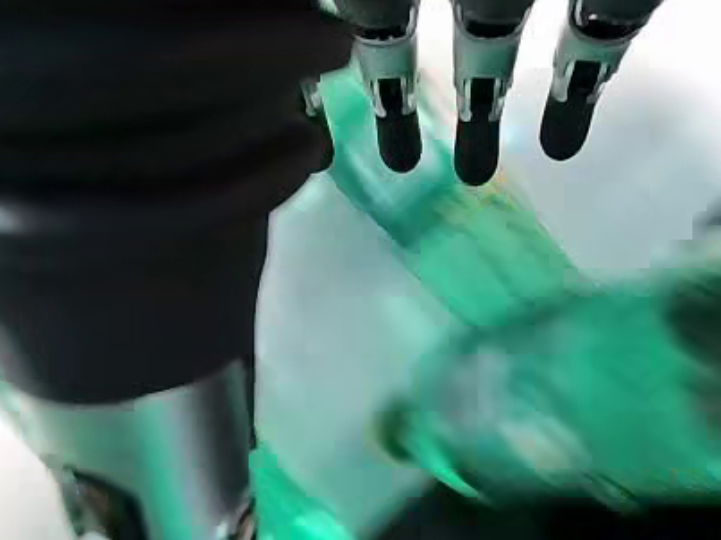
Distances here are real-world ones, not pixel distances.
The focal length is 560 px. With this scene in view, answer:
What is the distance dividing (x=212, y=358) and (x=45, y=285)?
0.02 metres

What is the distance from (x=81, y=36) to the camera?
0.155 ft

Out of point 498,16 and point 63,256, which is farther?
point 498,16

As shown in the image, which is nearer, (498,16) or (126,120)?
(126,120)

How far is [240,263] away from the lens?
6.9cm

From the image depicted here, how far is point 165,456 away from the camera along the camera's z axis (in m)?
0.07

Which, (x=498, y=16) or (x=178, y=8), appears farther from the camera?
(x=498, y=16)

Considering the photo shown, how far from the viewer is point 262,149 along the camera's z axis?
0.209 feet

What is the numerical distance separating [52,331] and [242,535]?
4.4cm

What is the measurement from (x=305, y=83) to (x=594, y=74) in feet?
0.31

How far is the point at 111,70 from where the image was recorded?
49mm

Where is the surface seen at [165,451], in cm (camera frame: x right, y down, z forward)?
(-2.5, 2.3, 7.3)

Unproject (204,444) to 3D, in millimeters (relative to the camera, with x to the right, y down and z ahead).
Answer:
(-21, 23, 76)

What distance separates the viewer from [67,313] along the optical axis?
62 mm

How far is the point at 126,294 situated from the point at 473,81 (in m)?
0.11

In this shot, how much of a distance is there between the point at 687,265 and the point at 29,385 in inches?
5.71

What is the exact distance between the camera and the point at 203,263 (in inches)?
2.56

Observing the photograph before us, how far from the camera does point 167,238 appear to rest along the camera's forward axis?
0.06 m

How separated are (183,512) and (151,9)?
6.2cm

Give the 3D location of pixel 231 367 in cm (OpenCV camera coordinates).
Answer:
(-1.7, 1.3, 7.5)

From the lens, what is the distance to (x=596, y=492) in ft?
0.53
